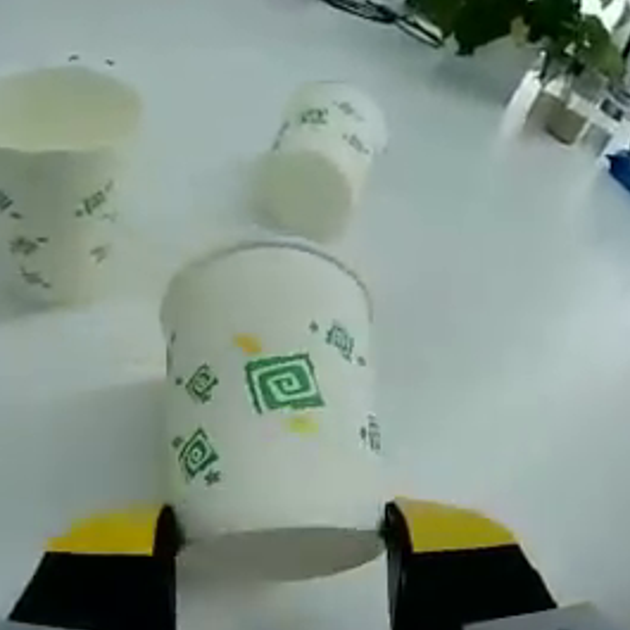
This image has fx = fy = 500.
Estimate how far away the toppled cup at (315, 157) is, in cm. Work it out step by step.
Physical size ≈ 5.6 cm
Opposite edges: (273, 137), (366, 181)
Size in the image = √((366 − 273)² + (181 − 137)²) = 103 px
Distance from the camera = focal length × physical size / size in the image = 500 × 5.6 / 103 = 27.2 cm
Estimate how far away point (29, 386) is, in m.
0.17
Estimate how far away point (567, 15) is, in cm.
55.2
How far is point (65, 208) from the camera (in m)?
0.16
